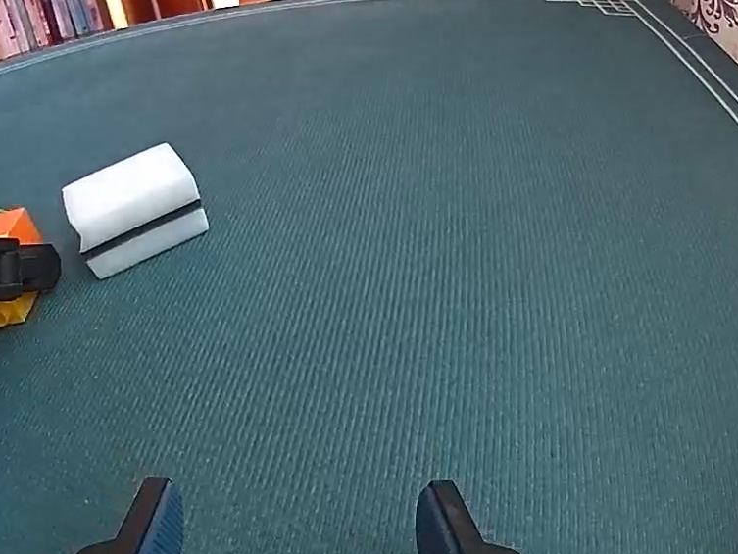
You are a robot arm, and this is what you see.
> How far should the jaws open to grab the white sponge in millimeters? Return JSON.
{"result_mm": 50}
